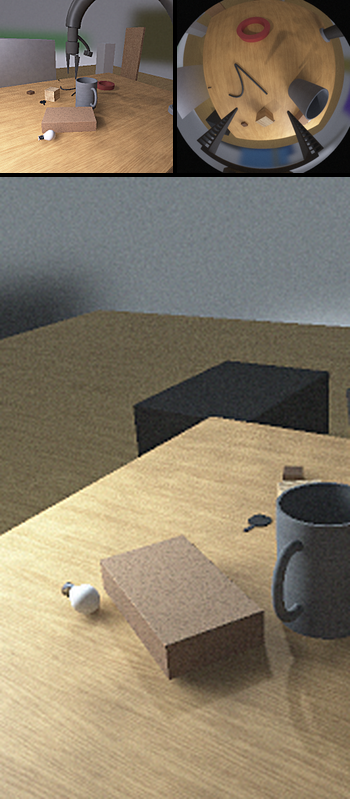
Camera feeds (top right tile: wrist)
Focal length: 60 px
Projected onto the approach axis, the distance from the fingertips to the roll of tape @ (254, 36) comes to 6.7 centimeters.
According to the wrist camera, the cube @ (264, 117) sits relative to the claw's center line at 7.1 centimeters down.
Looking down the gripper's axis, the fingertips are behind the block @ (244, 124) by 8.9 centimeters.
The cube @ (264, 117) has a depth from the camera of 17.8 centimeters.
